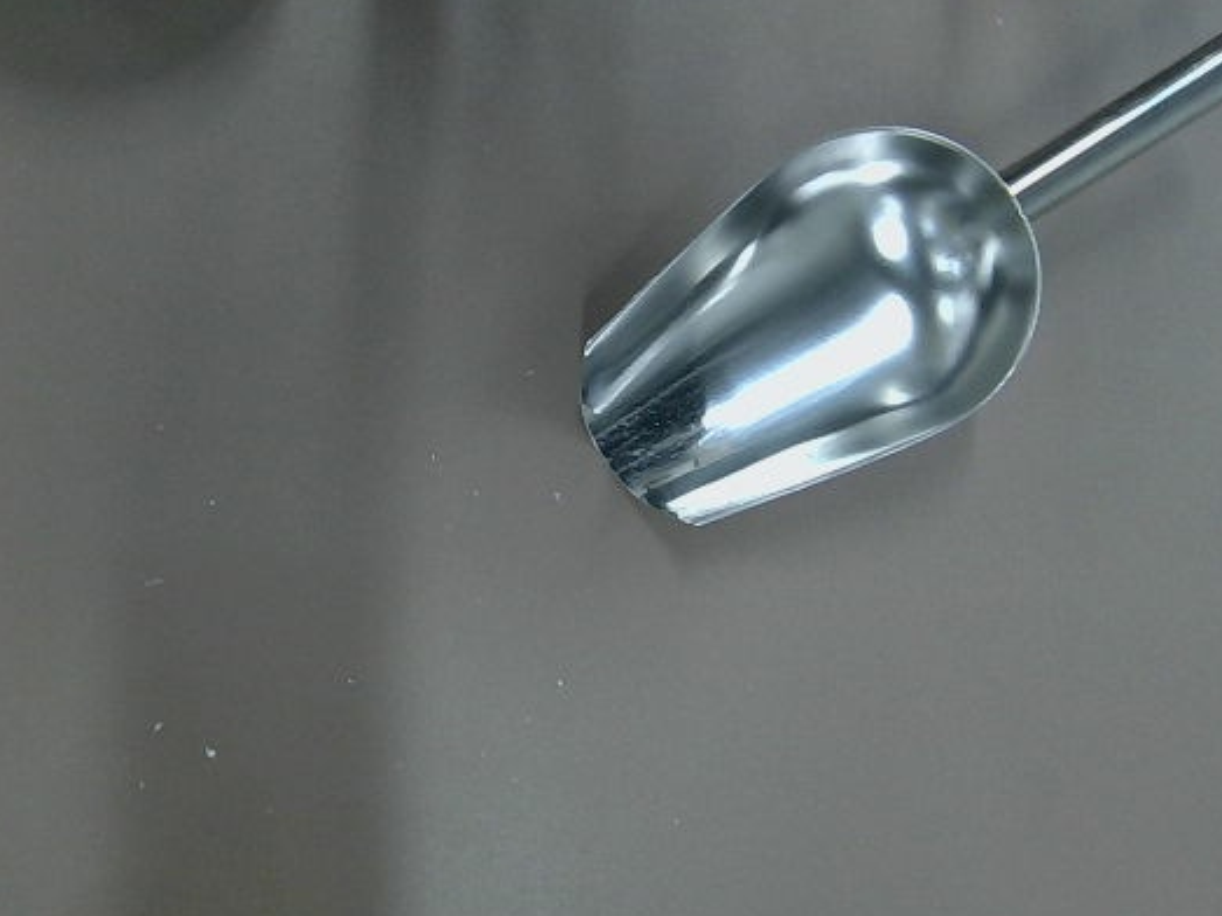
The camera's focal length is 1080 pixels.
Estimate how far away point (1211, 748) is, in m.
0.370
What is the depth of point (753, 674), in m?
0.364
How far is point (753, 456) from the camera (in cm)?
34.5
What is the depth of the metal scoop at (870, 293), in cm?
33.3
